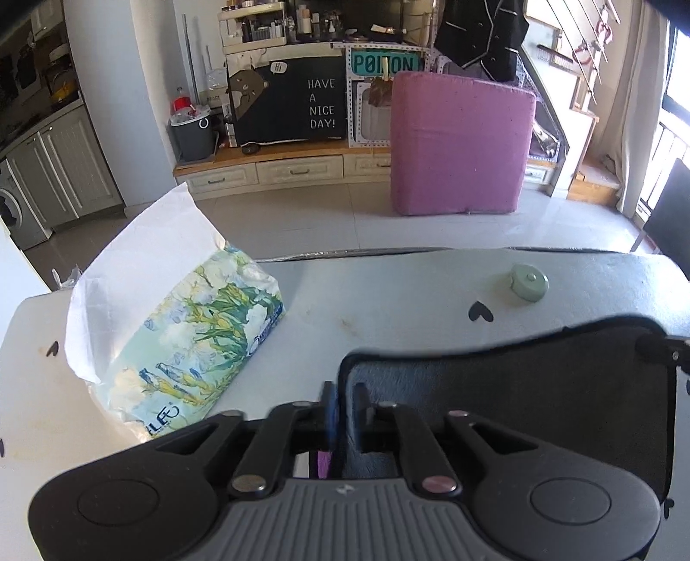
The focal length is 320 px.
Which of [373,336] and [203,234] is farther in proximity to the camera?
[373,336]

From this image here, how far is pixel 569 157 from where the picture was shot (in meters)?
1.541

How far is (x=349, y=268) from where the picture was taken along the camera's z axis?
0.344 m

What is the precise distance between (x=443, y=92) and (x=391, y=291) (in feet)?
4.256

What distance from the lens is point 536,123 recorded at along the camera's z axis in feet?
4.594

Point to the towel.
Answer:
(509, 401)

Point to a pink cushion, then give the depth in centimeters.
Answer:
[462, 143], 129.6 centimeters

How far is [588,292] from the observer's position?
1.054ft

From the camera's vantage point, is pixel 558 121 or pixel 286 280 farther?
pixel 558 121

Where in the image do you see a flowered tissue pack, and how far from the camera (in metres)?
(186,341), 0.211 metres

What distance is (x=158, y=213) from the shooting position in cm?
20.3

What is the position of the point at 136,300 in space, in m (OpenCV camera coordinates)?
(-0.146, -0.010, 0.194)

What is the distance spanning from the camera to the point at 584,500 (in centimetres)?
4.4

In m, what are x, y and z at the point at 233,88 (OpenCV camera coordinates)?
(-0.567, -1.173, 1.294)

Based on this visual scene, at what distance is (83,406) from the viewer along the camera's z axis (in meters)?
0.241

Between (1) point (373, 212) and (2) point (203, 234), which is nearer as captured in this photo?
(2) point (203, 234)

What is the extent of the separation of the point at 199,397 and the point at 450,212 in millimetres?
1651

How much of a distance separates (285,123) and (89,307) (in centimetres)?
167.2

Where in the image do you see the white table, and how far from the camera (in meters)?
(388, 294), 0.322 meters

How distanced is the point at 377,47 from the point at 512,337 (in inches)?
60.21

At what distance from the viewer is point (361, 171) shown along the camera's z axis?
168.0 cm
